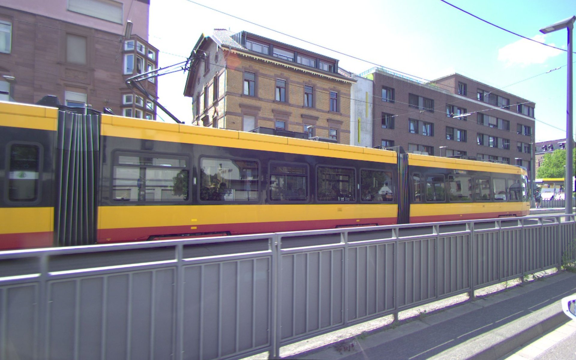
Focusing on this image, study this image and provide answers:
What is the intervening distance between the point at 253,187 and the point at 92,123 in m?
4.36

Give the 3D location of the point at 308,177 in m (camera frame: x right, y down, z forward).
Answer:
(0.63, -0.15, 9.93)

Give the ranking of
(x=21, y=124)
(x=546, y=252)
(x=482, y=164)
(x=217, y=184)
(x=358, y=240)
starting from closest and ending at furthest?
(x=546, y=252)
(x=21, y=124)
(x=358, y=240)
(x=217, y=184)
(x=482, y=164)

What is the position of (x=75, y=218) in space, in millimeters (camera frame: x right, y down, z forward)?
(-4877, 789, 6700)

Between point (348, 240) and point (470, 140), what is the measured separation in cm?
4048

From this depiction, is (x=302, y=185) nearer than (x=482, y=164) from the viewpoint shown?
Yes

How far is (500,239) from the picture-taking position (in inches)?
168

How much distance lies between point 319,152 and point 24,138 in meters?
7.70

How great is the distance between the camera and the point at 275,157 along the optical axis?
9.35 m

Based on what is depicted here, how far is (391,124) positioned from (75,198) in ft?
107

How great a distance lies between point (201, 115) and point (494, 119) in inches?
1756

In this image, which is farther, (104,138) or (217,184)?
(217,184)

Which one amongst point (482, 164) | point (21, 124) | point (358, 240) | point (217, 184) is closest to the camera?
point (21, 124)

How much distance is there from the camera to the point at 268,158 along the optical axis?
358 inches

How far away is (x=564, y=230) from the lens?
5510mm

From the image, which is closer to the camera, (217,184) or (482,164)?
(217,184)

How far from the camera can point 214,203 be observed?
8.20 m

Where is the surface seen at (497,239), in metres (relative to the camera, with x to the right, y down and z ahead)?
(2.94, 0.78, 4.20)

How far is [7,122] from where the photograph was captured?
6076 millimetres

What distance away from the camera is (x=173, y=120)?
7813 millimetres

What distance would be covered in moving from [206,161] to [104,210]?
163 inches

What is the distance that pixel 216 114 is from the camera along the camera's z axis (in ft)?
83.9

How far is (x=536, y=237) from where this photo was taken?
490cm
